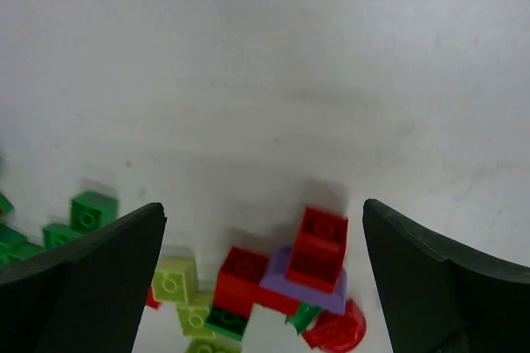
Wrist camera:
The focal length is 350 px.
- Going left to right through the image, is the small green brick at <175, 280> the first of the purple brick at <274, 280> and the small green brick at <175, 280> you would count?
- yes
- If the robot finishes with the tiny red lego at <320, 244> and moves on to the small green brick at <175, 280>, is its sideways motion in the image to the right or left?
- left
